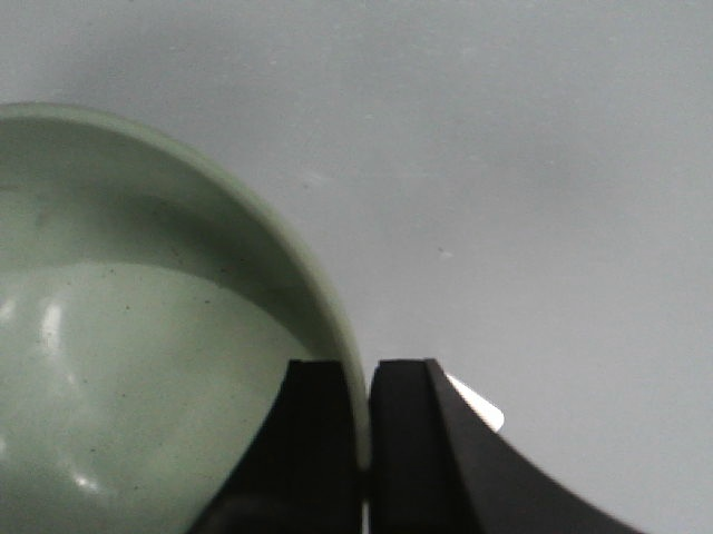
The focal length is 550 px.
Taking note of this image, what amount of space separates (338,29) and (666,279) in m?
0.143

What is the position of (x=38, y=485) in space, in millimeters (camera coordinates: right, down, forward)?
(-82, 60, 144)

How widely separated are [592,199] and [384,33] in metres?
0.092

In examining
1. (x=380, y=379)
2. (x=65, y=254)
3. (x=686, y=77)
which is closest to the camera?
(x=380, y=379)

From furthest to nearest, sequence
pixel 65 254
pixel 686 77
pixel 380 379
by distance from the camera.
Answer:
pixel 686 77 > pixel 65 254 > pixel 380 379

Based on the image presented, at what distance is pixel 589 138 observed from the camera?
0.189m

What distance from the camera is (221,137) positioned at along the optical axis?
0.193 m

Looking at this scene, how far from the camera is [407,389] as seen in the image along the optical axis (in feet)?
0.336

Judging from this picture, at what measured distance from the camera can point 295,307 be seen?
0.156 meters

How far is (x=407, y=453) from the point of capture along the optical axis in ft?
0.282

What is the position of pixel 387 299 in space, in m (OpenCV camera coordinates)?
(0.012, 0.017, 0.199)

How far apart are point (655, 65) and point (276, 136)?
130 millimetres

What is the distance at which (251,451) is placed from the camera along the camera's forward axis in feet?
0.274

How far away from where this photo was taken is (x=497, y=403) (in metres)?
0.200

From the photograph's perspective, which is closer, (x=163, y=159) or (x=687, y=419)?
(x=163, y=159)

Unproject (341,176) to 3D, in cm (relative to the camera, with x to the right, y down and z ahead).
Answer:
(-0.4, -2.8, 19.5)

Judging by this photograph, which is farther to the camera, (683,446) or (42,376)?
(683,446)

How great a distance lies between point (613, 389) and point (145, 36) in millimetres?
207

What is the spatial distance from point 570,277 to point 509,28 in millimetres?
88

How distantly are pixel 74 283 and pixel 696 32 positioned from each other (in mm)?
210

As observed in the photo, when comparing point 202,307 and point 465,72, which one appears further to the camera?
point 465,72

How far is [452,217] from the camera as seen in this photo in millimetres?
195

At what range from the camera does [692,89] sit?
185 mm
